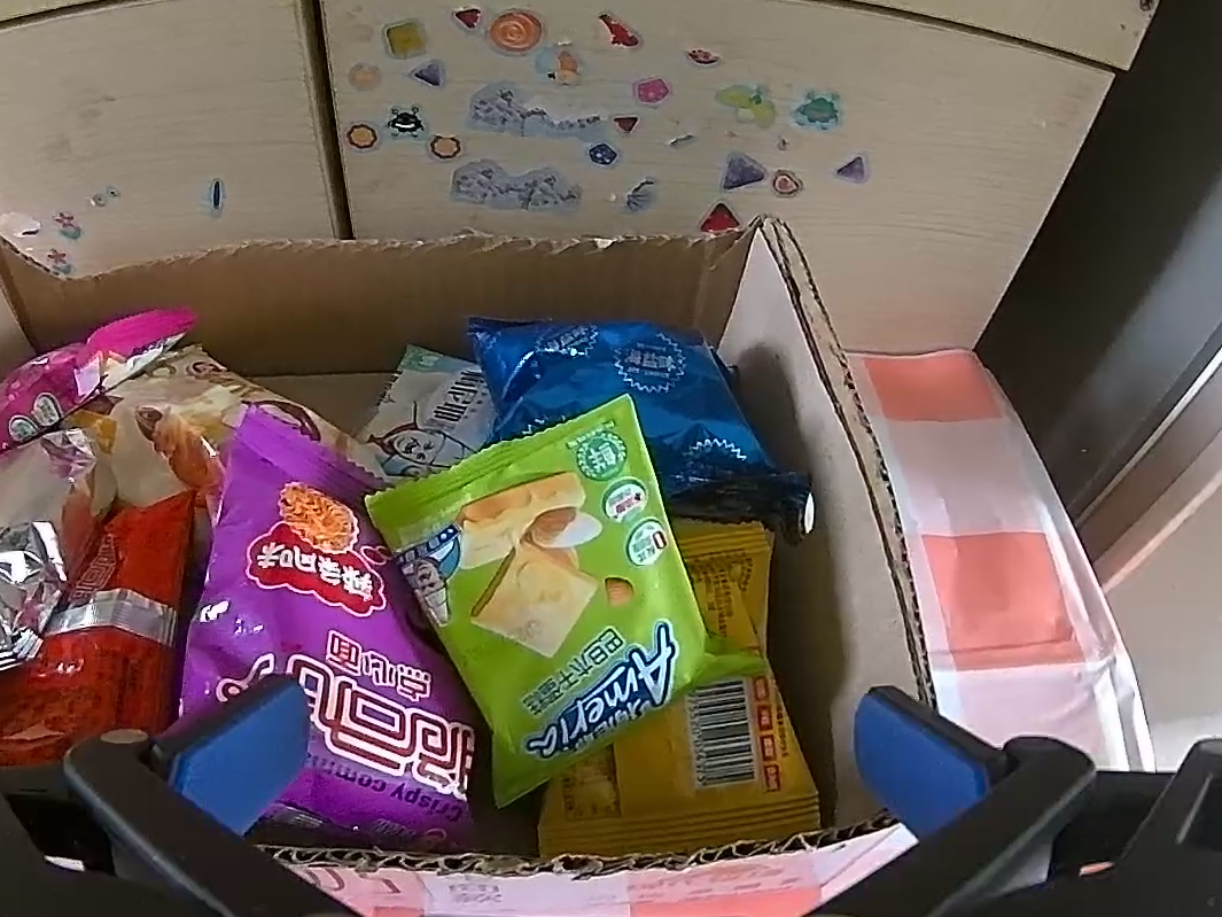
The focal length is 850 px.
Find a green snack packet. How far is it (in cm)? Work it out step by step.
Location: (539, 558)
Edges: (445, 646), (675, 544)
Size in pixels = √((675 − 445)² + (646 − 544)²) = 252 px
True size ≈ 5.8 cm
Distance from the camera = focal length × true size ÷ size in pixels = 850 × 5.8 ÷ 252 = 19.6 cm
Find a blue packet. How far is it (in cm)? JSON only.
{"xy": [546, 372], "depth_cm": 24.6}
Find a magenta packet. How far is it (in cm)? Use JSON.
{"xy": [304, 595], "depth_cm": 18.2}
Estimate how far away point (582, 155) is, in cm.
26.9
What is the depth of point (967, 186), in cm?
27.4
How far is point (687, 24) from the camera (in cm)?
22.8
